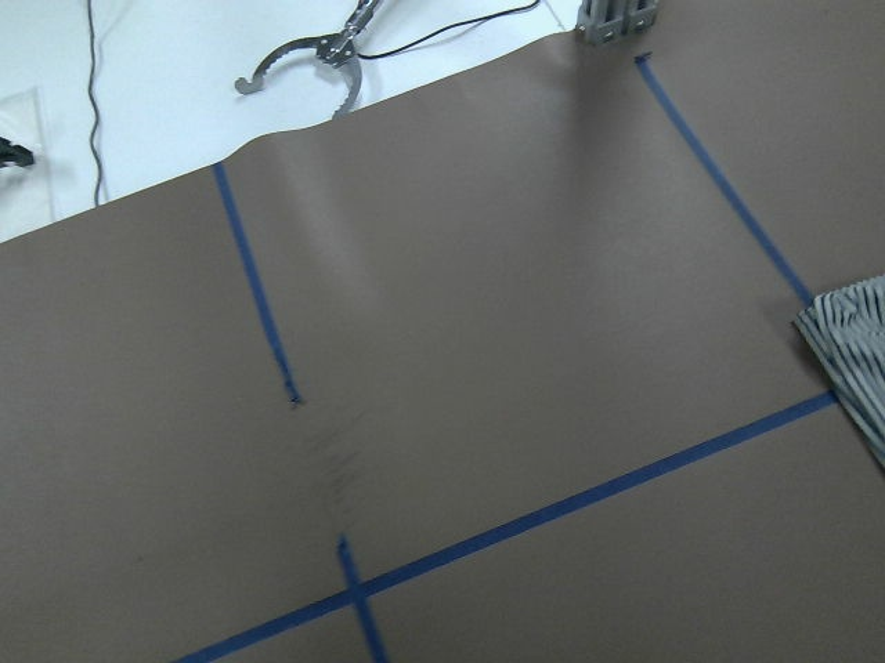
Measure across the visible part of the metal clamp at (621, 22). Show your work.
Real size ~ 7.3 cm
Endpoints: (577, 22), (653, 22)
Size in the image = 653 - 577 = 76 px
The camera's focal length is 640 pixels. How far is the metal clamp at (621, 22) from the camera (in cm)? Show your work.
Distance from the camera = focal length * real size / size in the image = 640 * 7.3 / 76 = 61.5 cm
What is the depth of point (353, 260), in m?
0.547
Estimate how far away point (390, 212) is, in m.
0.561
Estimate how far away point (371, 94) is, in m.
0.750
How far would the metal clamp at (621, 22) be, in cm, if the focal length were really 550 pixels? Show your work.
Distance from the camera = focal length * real size / size in the image = 550 * 7.3 / 76 = 52.8 cm
